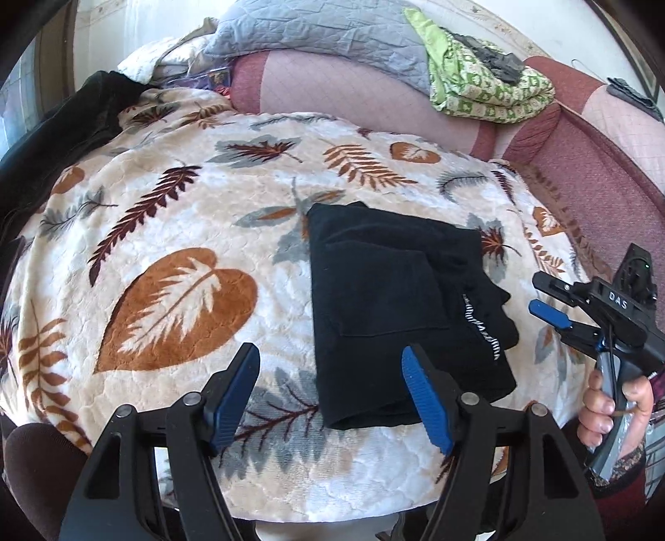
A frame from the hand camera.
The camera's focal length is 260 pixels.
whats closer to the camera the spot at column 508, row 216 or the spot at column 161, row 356 The spot at column 161, row 356.
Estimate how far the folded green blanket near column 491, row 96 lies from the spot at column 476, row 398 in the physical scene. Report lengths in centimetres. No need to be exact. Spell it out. Seventy-one centimetres.
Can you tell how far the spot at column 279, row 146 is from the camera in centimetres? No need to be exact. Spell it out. Thirty-nine centimetres.
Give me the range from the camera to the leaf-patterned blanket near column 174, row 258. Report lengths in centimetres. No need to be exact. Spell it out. Twenty-one centimetres.
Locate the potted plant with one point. Not in this picture.
